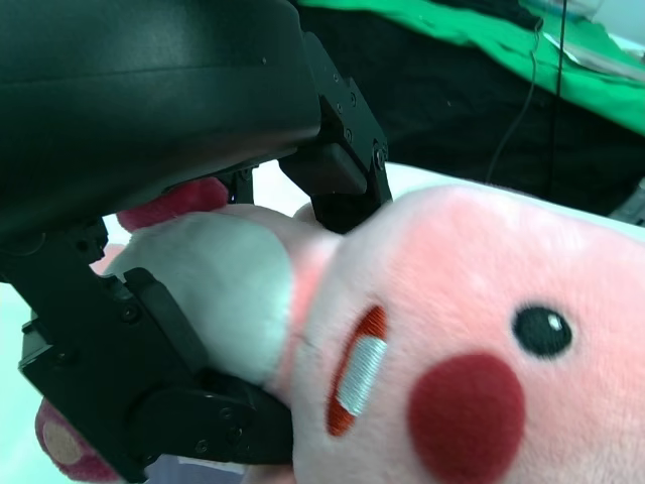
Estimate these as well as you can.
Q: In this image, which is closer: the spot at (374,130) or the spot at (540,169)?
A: Should be the spot at (374,130).
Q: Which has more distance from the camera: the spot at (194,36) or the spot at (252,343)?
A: The spot at (252,343) is more distant.
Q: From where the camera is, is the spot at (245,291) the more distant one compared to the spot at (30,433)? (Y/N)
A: N
